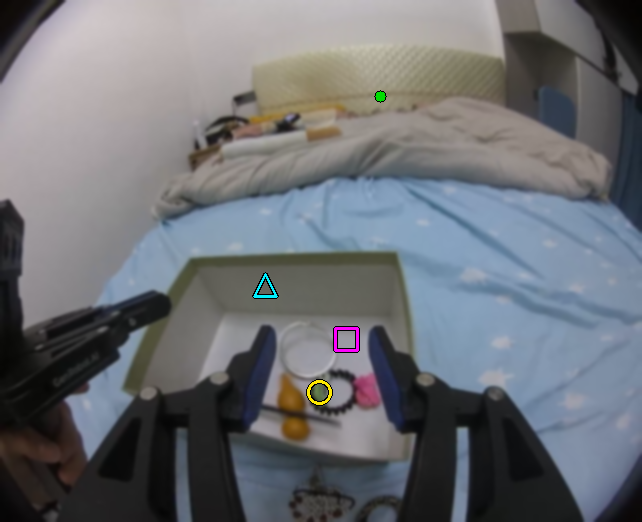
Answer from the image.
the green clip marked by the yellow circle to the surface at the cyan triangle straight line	137 mm
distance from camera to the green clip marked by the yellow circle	234 mm
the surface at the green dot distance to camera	1279 mm
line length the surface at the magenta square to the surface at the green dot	1597 mm
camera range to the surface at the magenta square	289 mm
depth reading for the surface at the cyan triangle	290 mm
